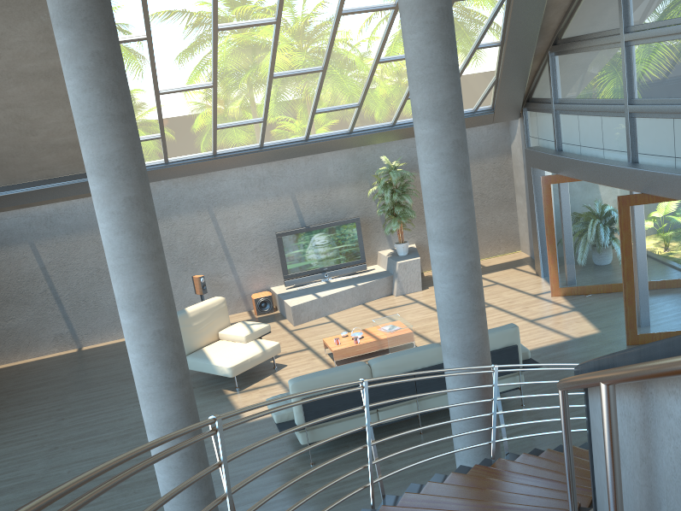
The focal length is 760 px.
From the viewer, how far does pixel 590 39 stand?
405 inches

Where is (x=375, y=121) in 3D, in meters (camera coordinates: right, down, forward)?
(0.59, -2.23, 12.66)

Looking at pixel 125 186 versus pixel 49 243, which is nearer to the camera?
pixel 125 186

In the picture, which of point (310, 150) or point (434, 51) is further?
point (310, 150)

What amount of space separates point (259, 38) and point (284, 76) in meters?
1.02

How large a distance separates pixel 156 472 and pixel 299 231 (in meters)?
8.46

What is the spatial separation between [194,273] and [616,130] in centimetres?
756

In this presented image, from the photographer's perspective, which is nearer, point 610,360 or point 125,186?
point 610,360

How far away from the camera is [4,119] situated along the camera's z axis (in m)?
9.81

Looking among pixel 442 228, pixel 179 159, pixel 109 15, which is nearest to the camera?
pixel 109 15

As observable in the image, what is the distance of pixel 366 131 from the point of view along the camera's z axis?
1280cm

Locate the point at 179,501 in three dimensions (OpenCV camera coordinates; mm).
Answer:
(-1150, 1760, 5435)

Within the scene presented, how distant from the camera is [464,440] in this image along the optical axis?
6.04 meters

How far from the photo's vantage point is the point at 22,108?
9679 millimetres

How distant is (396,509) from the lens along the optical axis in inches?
162

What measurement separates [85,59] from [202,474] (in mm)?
3295

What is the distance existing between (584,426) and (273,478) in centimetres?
328

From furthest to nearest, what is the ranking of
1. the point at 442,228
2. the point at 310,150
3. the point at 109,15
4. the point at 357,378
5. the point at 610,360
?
1. the point at 310,150
2. the point at 357,378
3. the point at 442,228
4. the point at 109,15
5. the point at 610,360

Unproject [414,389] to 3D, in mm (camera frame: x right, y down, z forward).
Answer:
(800, 1437, 8101)

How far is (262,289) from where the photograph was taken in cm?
1410

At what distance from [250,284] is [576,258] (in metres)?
5.81

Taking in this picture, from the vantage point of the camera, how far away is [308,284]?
13955 millimetres

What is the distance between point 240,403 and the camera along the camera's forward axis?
9.85 meters
